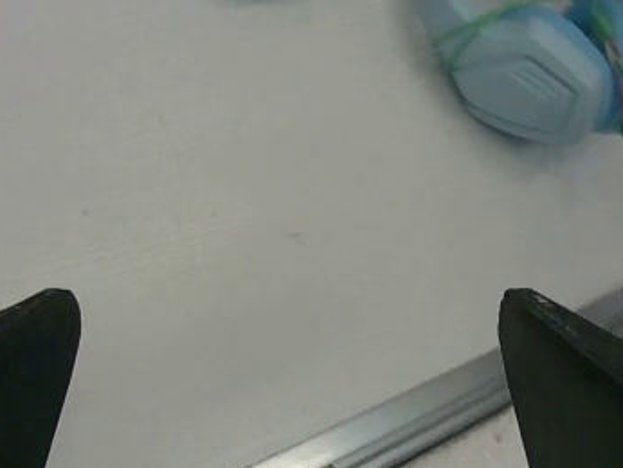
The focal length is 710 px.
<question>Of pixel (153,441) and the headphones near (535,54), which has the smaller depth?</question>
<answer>pixel (153,441)</answer>
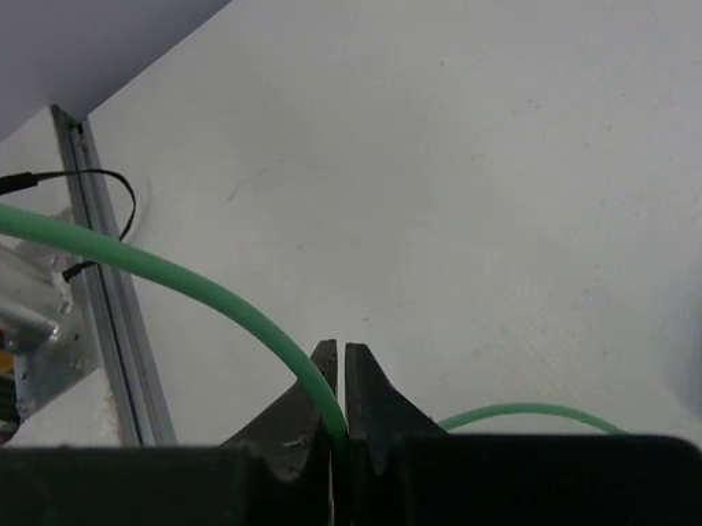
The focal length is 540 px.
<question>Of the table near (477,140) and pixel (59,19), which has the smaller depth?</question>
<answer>the table near (477,140)</answer>
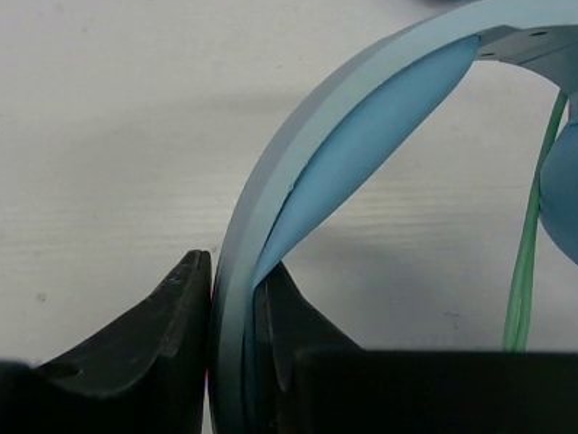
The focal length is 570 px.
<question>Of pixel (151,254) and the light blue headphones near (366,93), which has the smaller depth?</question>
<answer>the light blue headphones near (366,93)</answer>
